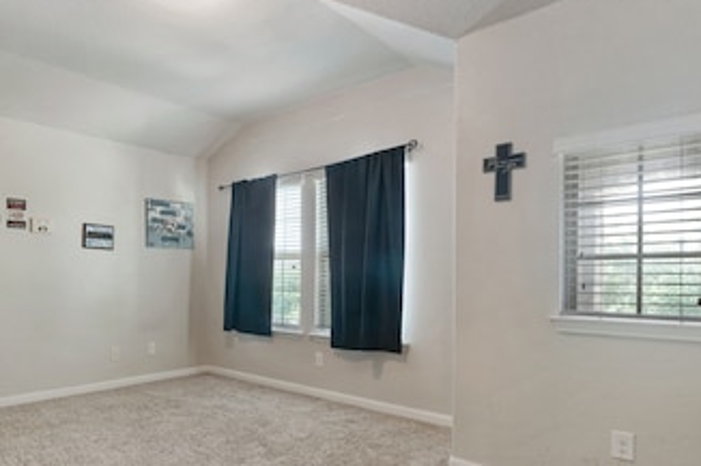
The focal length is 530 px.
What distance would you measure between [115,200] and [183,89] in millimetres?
1282

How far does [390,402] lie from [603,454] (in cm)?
179

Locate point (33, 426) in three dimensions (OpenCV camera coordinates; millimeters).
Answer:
(-2201, 1340, 3234)

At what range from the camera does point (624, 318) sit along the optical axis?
254 cm

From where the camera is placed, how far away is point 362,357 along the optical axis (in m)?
4.27

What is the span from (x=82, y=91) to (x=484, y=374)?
3546 millimetres

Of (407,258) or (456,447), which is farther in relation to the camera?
(407,258)

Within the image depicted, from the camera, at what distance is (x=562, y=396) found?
8.72 feet

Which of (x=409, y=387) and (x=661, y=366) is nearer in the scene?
(x=661, y=366)

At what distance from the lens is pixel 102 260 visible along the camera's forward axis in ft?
14.9

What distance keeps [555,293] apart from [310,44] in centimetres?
213

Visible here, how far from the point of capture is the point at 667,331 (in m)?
2.44

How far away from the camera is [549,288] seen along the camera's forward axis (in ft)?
8.94

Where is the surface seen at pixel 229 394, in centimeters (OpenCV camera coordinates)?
(-110, 142, 443)

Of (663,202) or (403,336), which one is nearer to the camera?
(663,202)

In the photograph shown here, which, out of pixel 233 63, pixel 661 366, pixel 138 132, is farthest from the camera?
pixel 138 132

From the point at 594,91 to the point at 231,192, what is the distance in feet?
11.4

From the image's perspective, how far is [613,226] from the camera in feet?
8.58

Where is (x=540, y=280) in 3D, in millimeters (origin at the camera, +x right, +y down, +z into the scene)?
(872, 245, 2749)

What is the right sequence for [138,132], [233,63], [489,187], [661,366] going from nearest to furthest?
1. [661,366]
2. [489,187]
3. [233,63]
4. [138,132]

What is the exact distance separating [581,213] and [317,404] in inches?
98.8

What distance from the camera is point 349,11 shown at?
10.2 ft

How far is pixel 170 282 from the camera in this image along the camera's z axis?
16.9 feet
